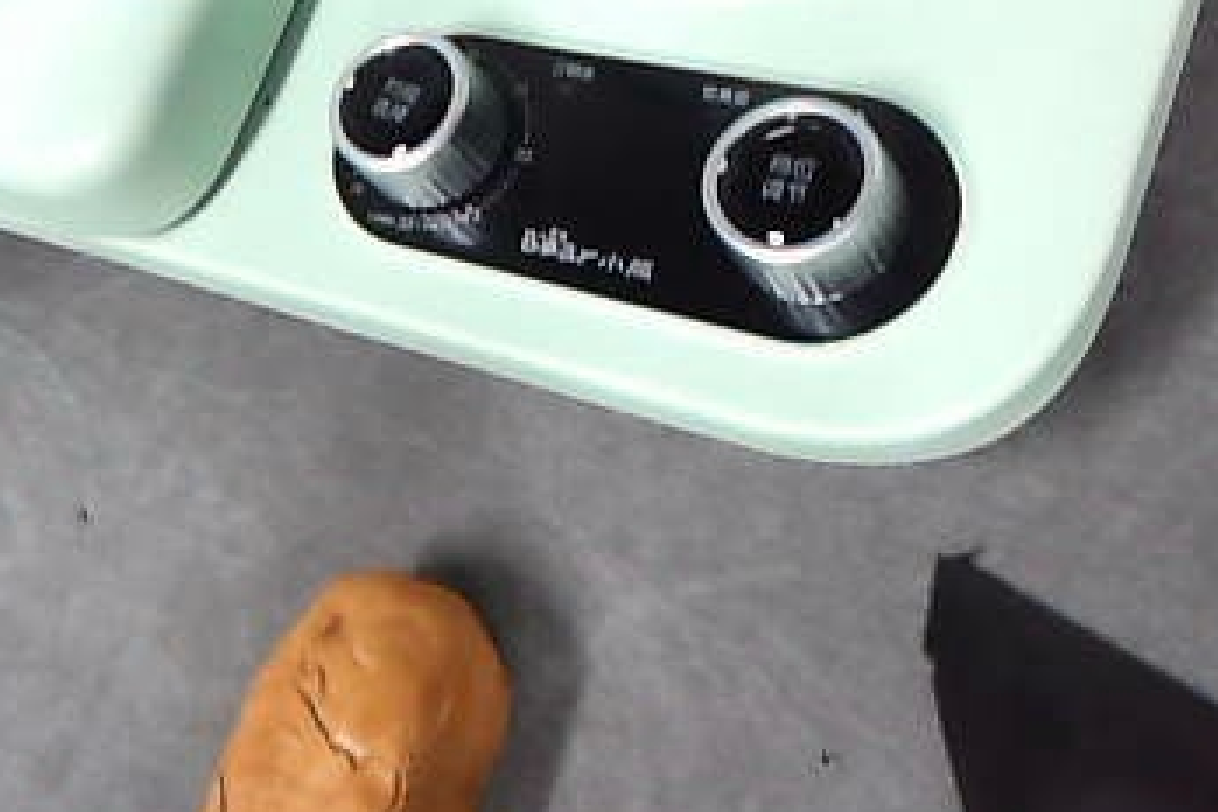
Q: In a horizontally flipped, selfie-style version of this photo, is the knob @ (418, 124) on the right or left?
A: Right
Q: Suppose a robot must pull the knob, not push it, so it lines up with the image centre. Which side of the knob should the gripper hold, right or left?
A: Right
